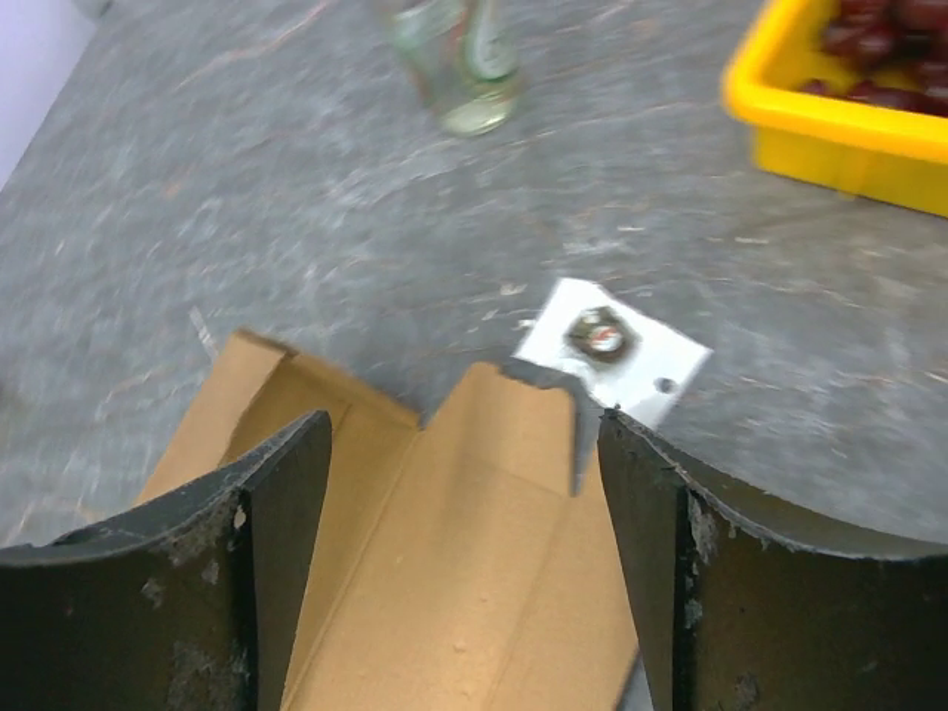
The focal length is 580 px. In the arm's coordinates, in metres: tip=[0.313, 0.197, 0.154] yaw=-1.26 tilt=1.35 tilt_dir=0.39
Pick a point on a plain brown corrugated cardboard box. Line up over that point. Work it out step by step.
Plain brown corrugated cardboard box: pixel (465, 588)
Spot straight below the gripper: (573, 520)
Gap right in the image: about -0.054 m
Gap up in the image: about -0.028 m
Image right, in the arm's axes = (cos(yaw), sin(yaw)) = (cos(-1.26), sin(-1.26)) = (0.306, -0.952)
Image up, in the arm's axes = (-sin(yaw), cos(yaw)) = (0.952, 0.306)
Move = gap right * image right + gap up * image up = -0.054 * (0.306, -0.952) + (-0.028) * (0.952, 0.306) = (-0.043, 0.043) m
Target = tip + move = (0.313, 0.197) + (-0.043, 0.043) = (0.270, 0.240) m
Length of the move = sqrt((-0.043)^2 + 0.043^2) = 0.061 m
Lined up before moving (within 0.02 m)? 0.061 >= 0.02, so no
